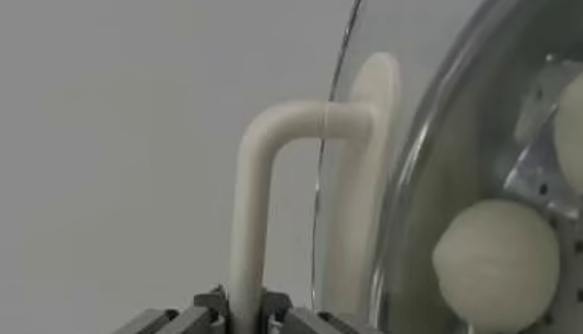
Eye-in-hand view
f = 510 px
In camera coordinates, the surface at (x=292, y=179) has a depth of 0.519 metres.
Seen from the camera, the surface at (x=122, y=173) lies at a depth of 0.481 metres.
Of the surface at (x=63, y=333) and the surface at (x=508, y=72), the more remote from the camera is the surface at (x=63, y=333).
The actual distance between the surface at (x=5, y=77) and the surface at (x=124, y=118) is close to 0.119 metres.
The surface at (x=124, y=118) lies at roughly 0.475 metres from the camera.
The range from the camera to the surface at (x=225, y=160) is 0.500 metres.
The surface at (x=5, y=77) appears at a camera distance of 0.447 metres.
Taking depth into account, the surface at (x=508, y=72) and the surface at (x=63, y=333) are 0.457 metres apart.
